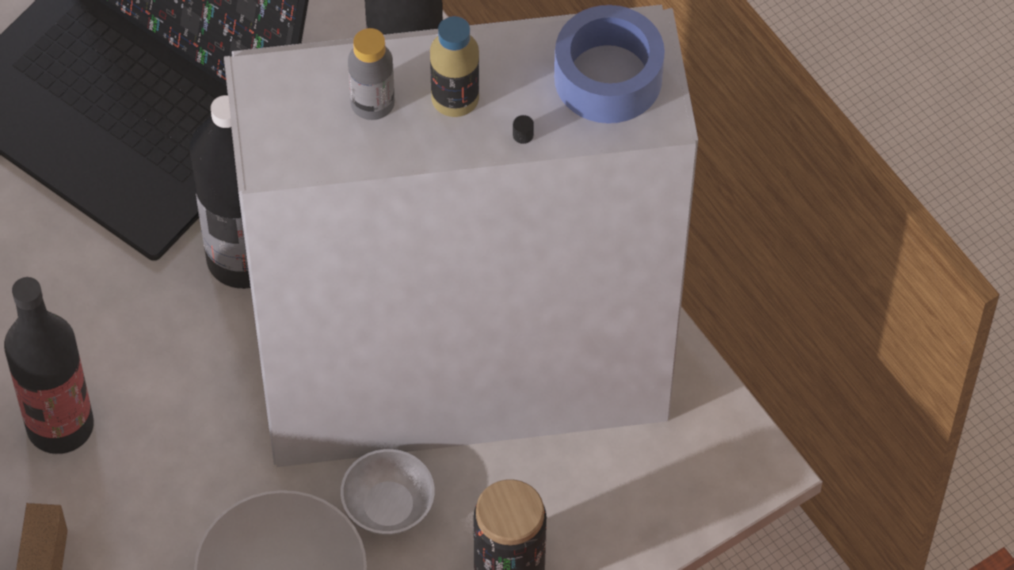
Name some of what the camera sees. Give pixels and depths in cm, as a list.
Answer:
- laptop (125, 100): 381.7 cm

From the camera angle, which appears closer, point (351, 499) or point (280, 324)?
point (280, 324)

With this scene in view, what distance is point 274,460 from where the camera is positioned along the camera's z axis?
3.586 m

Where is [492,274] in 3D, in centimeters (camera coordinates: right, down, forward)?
(-1.5, -1.1, 328.8)

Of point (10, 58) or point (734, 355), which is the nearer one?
point (10, 58)

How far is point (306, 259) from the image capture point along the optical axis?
10.542ft

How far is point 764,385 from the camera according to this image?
414.0 centimetres

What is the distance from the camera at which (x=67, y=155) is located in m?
3.780

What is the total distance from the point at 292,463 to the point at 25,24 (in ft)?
2.194

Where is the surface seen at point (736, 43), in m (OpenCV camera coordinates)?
(0.258, -0.271, 3.658)

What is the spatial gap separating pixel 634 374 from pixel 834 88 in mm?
1168

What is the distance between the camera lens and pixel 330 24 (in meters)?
3.888

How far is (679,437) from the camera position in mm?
3614

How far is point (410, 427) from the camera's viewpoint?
3555mm

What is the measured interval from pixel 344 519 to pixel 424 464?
0.137 meters

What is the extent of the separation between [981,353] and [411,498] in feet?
2.104

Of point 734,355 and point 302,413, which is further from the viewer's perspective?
point 734,355

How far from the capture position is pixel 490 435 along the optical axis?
3.596 meters
